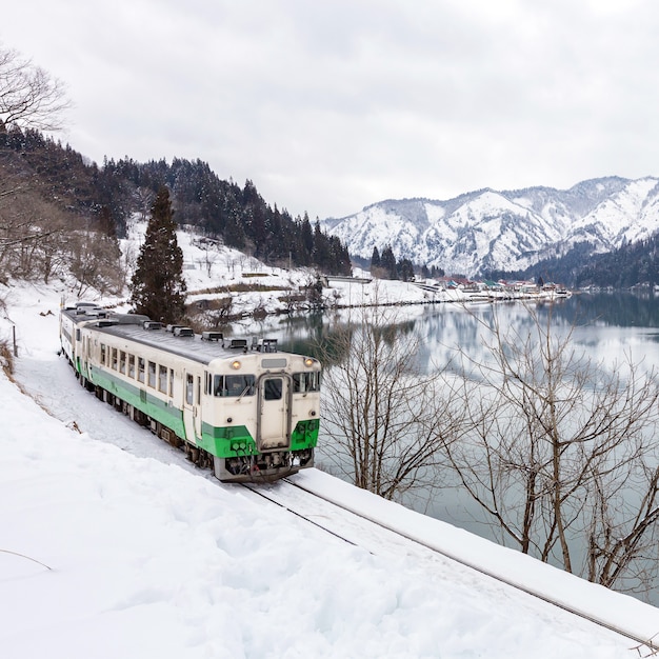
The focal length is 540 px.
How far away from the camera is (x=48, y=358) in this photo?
29000mm

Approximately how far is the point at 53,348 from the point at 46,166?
22746mm

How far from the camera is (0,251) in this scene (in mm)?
17094

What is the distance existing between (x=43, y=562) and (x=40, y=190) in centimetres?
1802

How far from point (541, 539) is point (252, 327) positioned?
4994 centimetres

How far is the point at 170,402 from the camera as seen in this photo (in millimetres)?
13266

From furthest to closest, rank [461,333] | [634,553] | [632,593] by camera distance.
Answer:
1. [461,333]
2. [632,593]
3. [634,553]

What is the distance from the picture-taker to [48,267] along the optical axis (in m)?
53.6

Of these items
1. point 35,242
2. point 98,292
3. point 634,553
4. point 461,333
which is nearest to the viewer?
point 634,553

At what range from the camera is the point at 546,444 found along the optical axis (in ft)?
49.9

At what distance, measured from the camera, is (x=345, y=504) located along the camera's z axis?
35.0ft

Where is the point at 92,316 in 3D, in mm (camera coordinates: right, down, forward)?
(-10010, -555, 22766)

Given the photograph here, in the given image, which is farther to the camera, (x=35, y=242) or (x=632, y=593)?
(x=35, y=242)

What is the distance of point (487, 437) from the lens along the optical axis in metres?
17.4

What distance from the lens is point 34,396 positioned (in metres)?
17.1

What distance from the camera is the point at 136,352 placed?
15.3 meters

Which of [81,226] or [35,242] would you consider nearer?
[35,242]

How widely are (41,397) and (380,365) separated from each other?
1154cm

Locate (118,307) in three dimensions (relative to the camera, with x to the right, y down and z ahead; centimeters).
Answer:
(-2112, -216, 5403)

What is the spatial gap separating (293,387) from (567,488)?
21.1 feet

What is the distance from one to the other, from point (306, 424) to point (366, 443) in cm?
165

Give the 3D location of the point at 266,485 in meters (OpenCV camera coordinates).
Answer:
(-1.37, 3.42, 11.82)

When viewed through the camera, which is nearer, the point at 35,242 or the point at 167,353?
the point at 167,353
